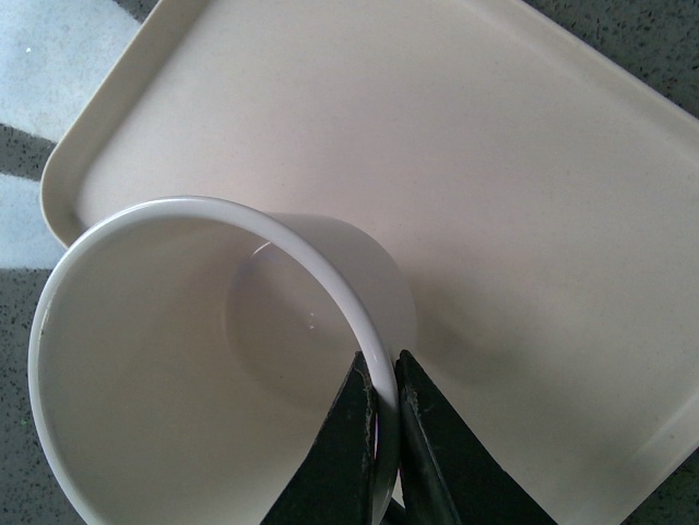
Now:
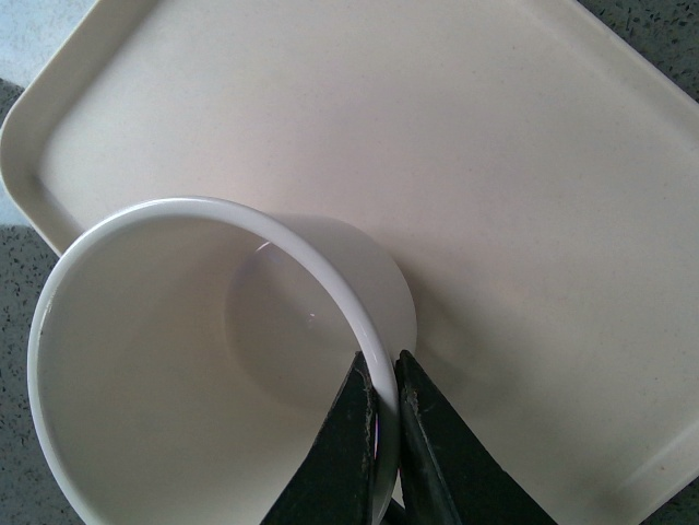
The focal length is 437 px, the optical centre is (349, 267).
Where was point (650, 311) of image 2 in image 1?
[645, 290]
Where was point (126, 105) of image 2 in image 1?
[151, 142]
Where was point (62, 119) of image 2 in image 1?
[95, 160]
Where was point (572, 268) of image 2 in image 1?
[568, 256]
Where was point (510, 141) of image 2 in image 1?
[500, 146]
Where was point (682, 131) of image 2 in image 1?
[656, 124]
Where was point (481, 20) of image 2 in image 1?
[464, 40]
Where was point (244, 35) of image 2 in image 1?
[252, 72]
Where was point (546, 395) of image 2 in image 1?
[555, 376]
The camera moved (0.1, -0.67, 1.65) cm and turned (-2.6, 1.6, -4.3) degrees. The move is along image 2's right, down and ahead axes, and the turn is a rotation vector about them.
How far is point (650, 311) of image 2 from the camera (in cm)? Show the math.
Same point in image 1: (645, 290)
Lens distortion: small
Without the rotation = (645, 290) rotated by (2.6, -1.6, 4.3) degrees = (625, 291)
Disparity in x = 625 − 650 = -25 px
Pixels from centre = 625 − 349 = 276 px
Depth = (focal length × move right − pixels from centre × move ahead) ÷ disparity = (437 × 0.1 − 276 × 1.65) ÷ (-25) = (43.7 − 455.4) ÷ (-25) = -411.7 ÷ (-25) = 16.5 cm
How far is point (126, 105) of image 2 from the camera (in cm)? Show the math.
Same point in image 1: (151, 142)
Lens distortion: small
Without the rotation = (151, 142) rotated by (2.6, -1.6, 4.3) degrees = (144, 103)
Disparity in x = 144 − 126 = 18 px
Pixels from centre = 144 − 349 = -205 px
Depth = (focal length × move right − pixels from centre × move ahead) ÷ disparity = (437 × 0.1 − (-205) × 1.65) ÷ 18 = (43.7 − (-338.25)) ÷ 18 = 381.95 ÷ 18 = 21.2 cm
